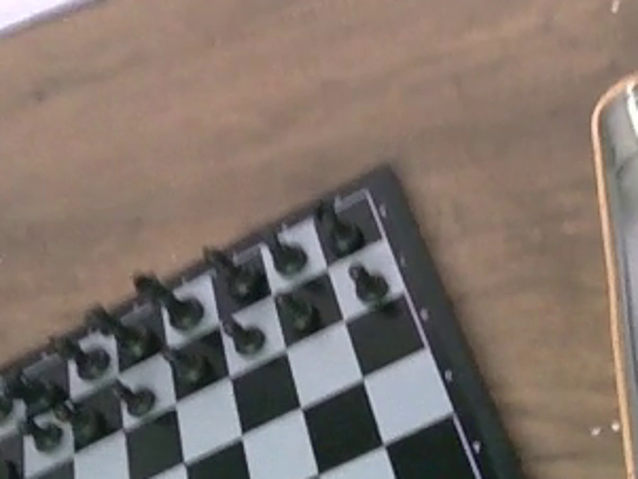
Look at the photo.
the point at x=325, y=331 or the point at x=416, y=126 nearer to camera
the point at x=325, y=331
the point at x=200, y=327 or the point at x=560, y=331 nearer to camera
the point at x=560, y=331
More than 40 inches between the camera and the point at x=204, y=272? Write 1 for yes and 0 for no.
0
